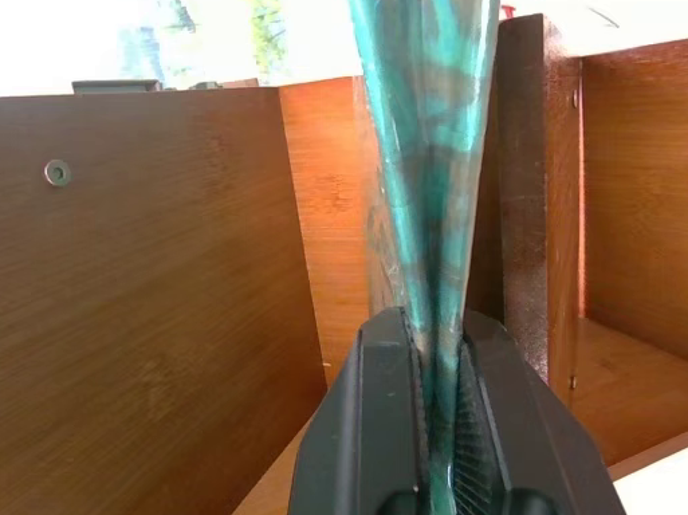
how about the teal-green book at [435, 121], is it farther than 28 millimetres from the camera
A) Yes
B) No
A
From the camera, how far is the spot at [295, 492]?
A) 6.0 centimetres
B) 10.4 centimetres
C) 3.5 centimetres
A
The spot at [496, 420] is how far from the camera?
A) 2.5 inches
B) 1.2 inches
A
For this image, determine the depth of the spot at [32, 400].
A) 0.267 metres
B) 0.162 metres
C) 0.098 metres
B
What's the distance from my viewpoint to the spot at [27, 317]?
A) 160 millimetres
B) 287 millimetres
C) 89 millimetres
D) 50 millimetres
A
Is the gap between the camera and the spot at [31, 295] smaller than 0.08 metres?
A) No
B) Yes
A
